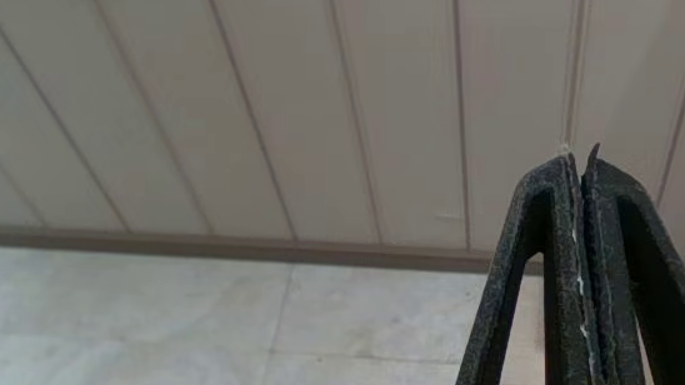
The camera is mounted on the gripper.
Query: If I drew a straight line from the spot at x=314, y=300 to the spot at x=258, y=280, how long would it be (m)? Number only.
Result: 0.085
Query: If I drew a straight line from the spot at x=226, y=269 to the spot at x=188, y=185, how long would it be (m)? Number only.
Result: 0.147
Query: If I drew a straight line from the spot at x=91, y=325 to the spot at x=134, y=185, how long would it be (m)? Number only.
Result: 0.206
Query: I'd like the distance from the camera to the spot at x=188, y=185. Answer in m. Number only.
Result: 1.061
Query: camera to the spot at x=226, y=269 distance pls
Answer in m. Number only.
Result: 1.148
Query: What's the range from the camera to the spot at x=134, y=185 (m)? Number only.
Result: 1.081
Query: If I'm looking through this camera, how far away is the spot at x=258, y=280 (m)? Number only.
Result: 1.129
